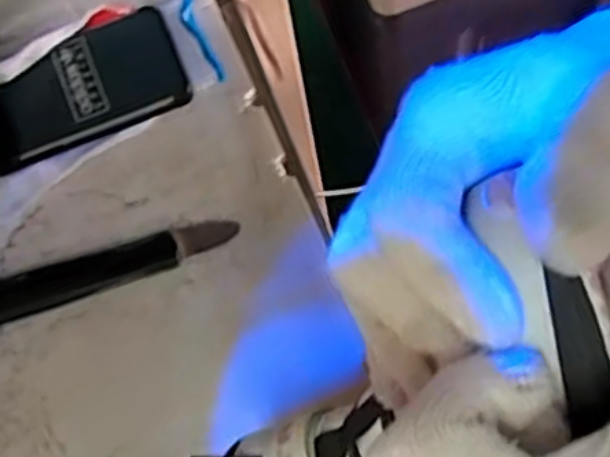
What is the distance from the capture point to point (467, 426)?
0.22m

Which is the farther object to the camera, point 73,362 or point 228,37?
point 228,37

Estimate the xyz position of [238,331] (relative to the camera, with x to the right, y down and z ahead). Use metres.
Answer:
(-0.039, 0.060, 0.486)

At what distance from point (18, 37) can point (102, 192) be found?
125 millimetres

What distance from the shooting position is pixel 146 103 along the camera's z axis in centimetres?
54.1

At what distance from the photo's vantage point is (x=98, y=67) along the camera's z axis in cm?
55.2

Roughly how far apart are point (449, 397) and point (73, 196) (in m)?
0.36

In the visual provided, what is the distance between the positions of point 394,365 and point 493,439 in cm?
5.8

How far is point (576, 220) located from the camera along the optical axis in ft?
0.71

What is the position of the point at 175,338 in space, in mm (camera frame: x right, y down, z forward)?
(-76, 64, 490)

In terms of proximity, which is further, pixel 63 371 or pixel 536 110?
pixel 63 371

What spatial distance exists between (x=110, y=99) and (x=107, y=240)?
93 mm

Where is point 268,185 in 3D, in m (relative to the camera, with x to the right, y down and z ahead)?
(-0.023, -0.027, 0.523)

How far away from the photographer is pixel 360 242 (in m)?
0.27

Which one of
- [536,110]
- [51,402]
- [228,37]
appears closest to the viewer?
[536,110]

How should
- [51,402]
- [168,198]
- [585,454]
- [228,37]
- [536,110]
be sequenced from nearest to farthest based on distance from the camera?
[585,454] → [536,110] → [51,402] → [168,198] → [228,37]

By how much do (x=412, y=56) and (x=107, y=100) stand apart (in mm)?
475

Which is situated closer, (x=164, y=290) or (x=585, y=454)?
(x=585, y=454)

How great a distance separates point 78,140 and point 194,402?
0.19 m

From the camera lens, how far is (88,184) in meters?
0.54

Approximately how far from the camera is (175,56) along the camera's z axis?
1.816 ft

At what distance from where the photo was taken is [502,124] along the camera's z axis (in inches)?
10.33

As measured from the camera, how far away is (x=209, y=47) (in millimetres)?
572
